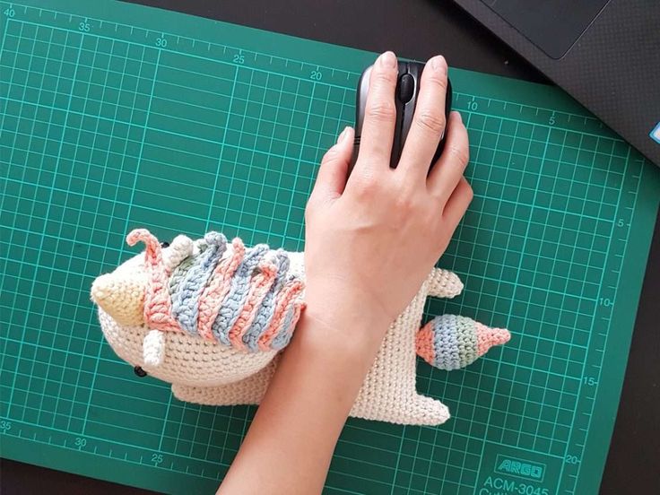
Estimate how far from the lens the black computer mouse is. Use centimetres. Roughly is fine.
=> Estimated at 56 centimeters.
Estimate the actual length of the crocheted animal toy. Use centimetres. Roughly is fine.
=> Approximately 23 centimeters.
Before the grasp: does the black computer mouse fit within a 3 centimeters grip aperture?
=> No
